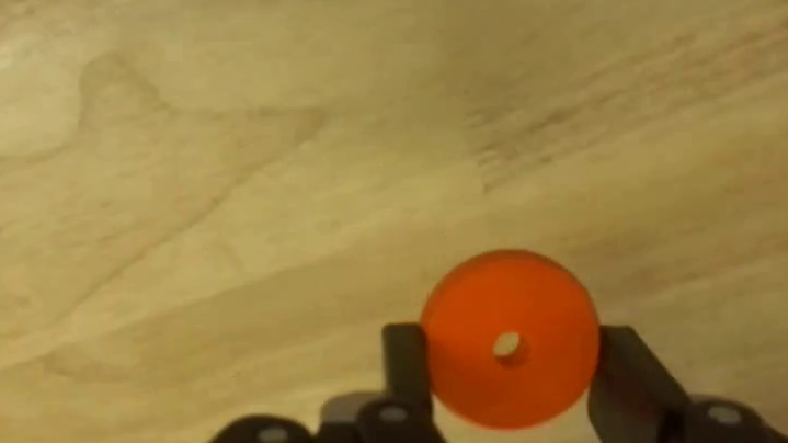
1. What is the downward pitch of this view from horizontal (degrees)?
77
